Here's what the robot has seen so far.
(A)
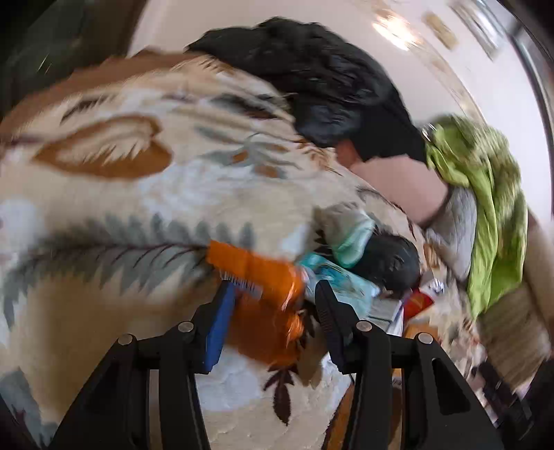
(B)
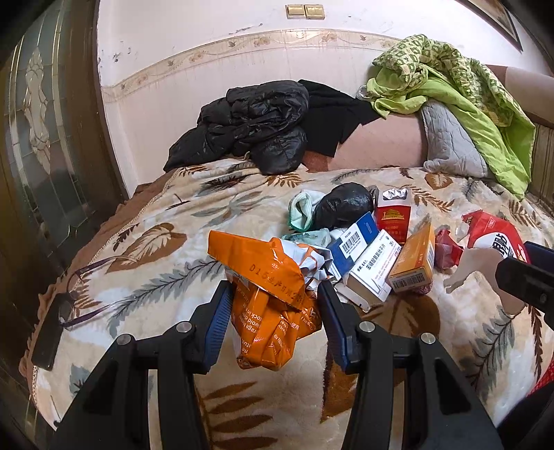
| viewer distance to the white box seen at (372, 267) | 22 cm |
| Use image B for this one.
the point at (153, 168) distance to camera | 94 cm |
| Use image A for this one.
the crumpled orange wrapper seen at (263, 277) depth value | 13 cm |
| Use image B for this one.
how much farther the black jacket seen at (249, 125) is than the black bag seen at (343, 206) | 32 cm |
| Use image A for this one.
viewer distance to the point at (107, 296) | 10 cm |
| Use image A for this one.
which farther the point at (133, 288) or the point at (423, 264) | the point at (423, 264) |
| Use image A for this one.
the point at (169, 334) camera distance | 7 cm |
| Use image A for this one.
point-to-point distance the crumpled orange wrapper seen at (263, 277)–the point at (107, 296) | 10 cm |
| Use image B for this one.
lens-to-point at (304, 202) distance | 30 cm |
